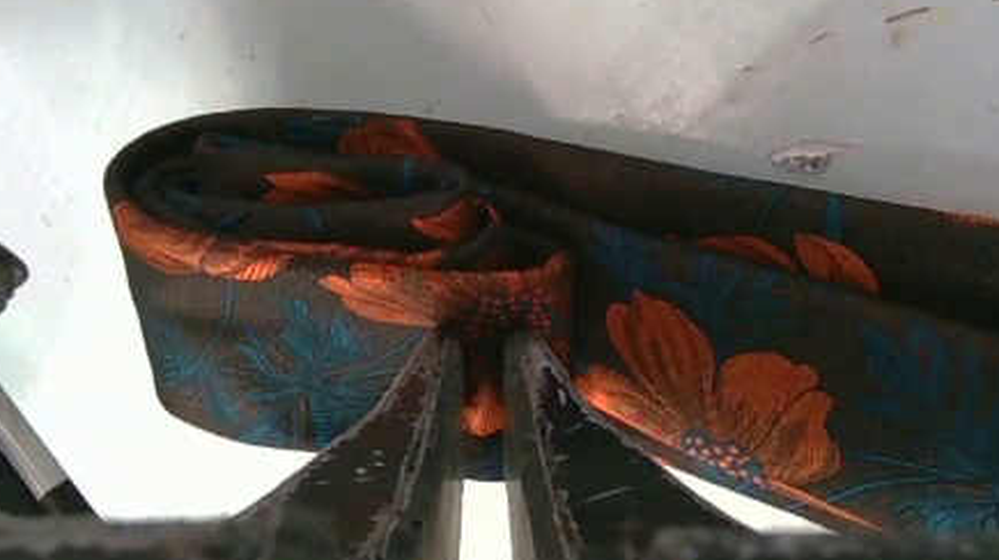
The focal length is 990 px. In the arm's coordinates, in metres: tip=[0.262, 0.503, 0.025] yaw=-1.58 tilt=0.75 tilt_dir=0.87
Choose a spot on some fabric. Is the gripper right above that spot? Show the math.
Fabric: pixel (905, 366)
Where the gripper would land: (481, 347)
Error right in the image ≈ 0.058 m
Error up in the image ≈ 0.016 m
Image right, in the arm's axes = (cos(yaw), sin(yaw)) = (cos(-1.58), sin(-1.58)) = (-0.009, -1.000)
Image up, in the arm's axes = (-sin(yaw), cos(yaw)) = (1.000, -0.009)
Move = error right × image right + error up × image up = 0.058 × (-0.009, -1.000) + 0.016 × (1.000, -0.009) = (0.015, -0.058) m
New position = tip + move = (0.262, 0.503) + (0.015, -0.058) = (0.277, 0.445) m
Distance to move = √(0.015² + (-0.058)²) = 0.060 m
Lined up (within 0.02 m)? 0.060 ≥ 0.02, so no
